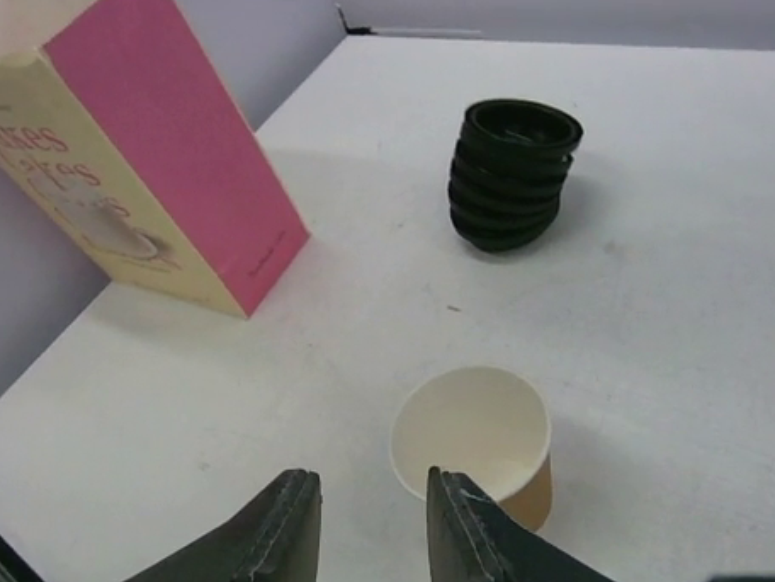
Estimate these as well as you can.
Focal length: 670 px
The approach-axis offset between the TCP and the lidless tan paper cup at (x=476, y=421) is 16 centimetres.
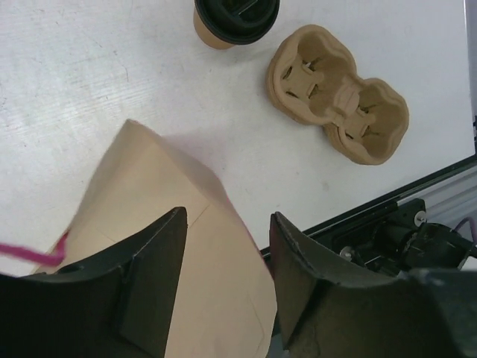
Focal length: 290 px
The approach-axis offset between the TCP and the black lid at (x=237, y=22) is 21 centimetres.
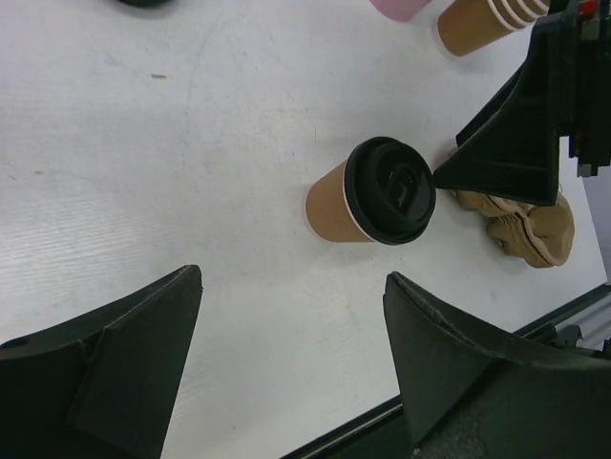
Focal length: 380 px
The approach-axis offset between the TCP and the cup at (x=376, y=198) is 11 centimetres.
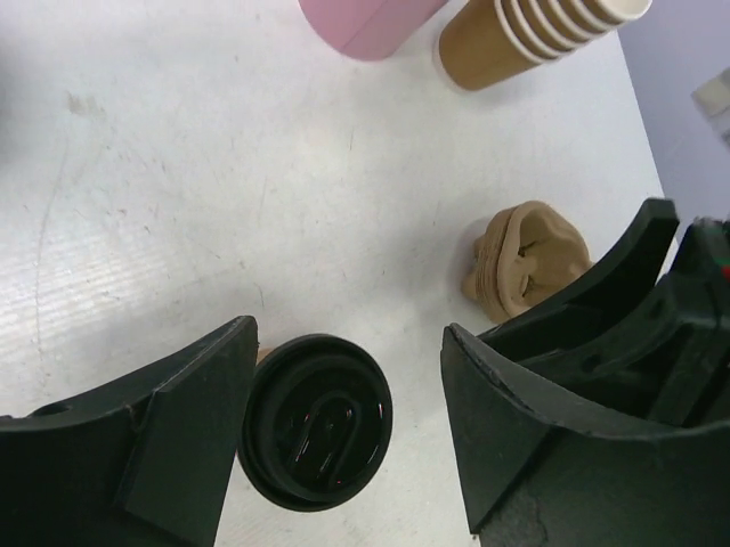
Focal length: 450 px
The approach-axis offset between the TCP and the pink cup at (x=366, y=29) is 28 centimetres.
